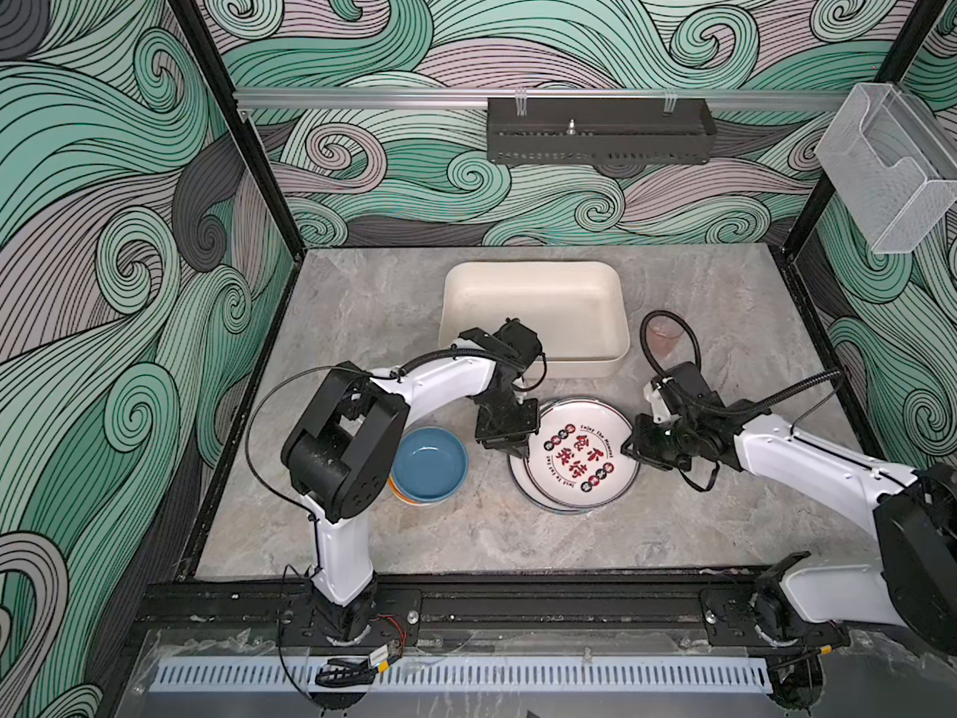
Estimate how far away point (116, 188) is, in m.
0.73
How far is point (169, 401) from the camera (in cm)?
83.4
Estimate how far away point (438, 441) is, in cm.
82.7
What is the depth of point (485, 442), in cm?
80.7
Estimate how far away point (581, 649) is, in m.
0.72
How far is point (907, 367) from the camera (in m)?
0.93
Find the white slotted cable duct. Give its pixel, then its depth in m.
(568, 673), 0.710 m
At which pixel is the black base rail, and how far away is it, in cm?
(183, 609), 76.2 cm
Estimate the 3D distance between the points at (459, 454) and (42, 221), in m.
0.61
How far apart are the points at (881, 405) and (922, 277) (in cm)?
25.6
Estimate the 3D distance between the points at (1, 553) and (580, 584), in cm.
70.8
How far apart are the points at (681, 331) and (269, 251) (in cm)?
90.8
